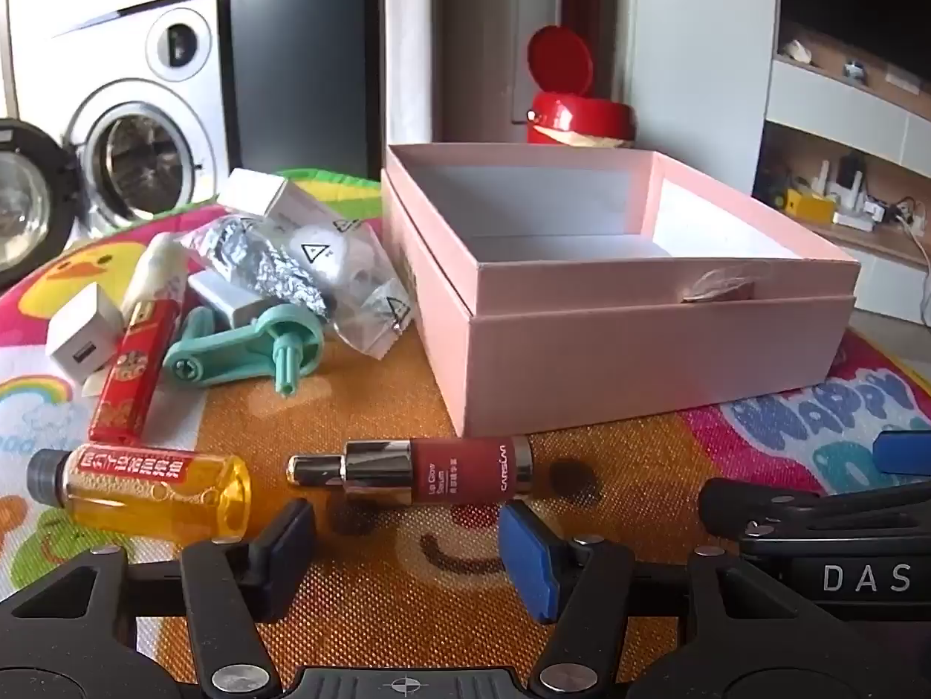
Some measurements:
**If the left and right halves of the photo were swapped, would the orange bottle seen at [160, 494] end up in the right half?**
yes

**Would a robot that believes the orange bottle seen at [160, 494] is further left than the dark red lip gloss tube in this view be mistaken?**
no

